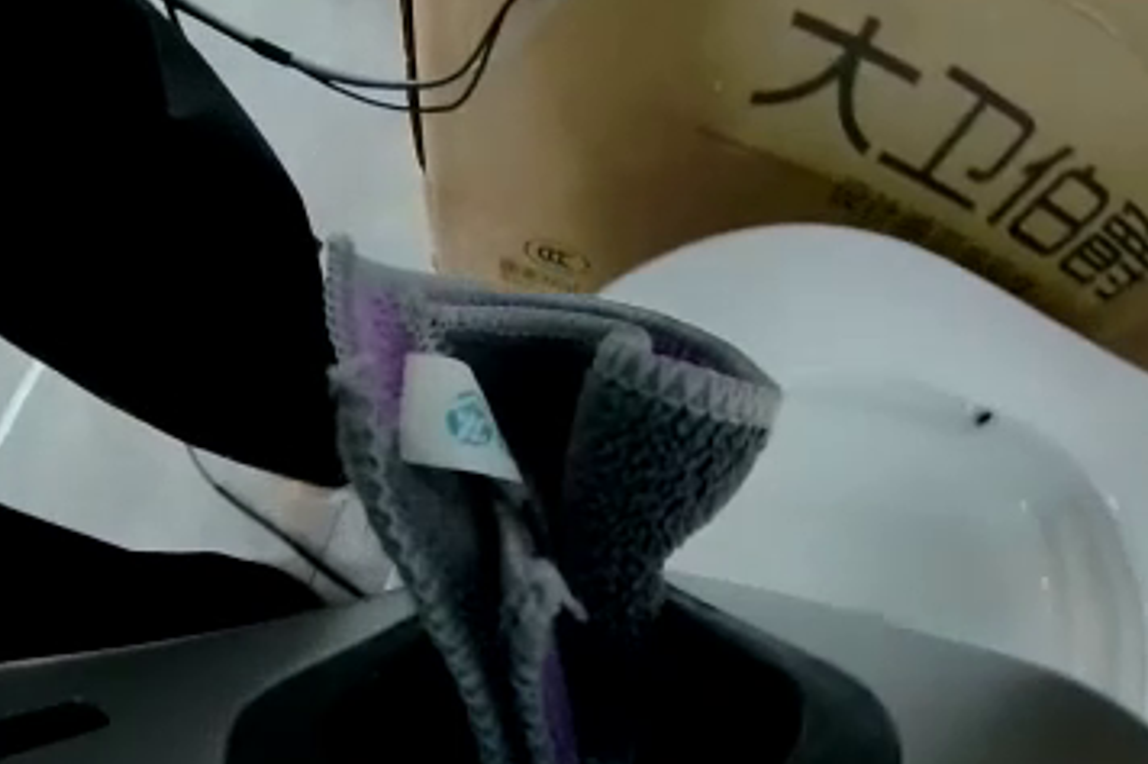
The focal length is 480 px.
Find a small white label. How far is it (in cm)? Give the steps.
Position in the image: (449, 423)
Endpoints: (455, 468), (472, 373)
Size in pixels = sqrt((472 - 455)^2 + (468 - 373)^2) = 97 px
Actual size: about 1.6 cm
Depth = focal length * actual size / size in pixels = 480 * 1.6 / 97 = 7.9 cm
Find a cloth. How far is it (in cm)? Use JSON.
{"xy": [527, 604], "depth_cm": 7.0}
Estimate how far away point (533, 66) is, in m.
0.29
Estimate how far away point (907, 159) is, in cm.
25.9
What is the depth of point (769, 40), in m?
0.23
